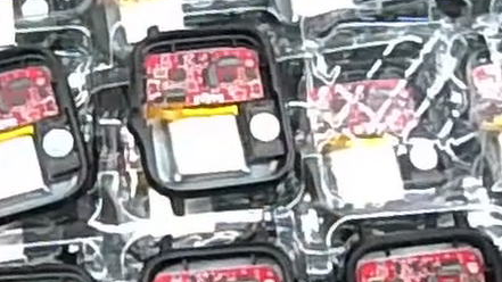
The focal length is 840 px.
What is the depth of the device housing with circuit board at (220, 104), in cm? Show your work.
Edges: (227, 23), (227, 201)
Physical size ≈ 4.5 cm
Size in pixels = 201 − 23 = 178 px
Depth = focal length × physical size ÷ size in pixels = 840 × 4.5 ÷ 178 = 21.2 cm
